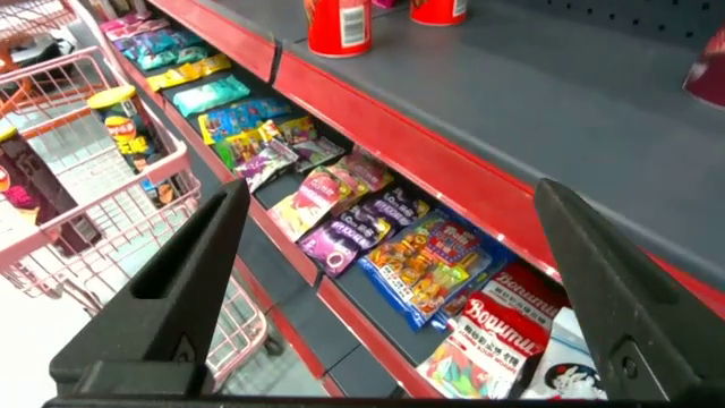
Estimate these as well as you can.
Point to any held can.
I can't see the held can here.
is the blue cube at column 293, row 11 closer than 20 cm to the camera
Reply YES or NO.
The camera can't see the blue cube from here.
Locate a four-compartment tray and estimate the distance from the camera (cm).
I don't see the four-compartment tray anywhere in the frame.
At what distance from the camera does the shelf at column 511, row 102 appear (cm)?
29.5 cm
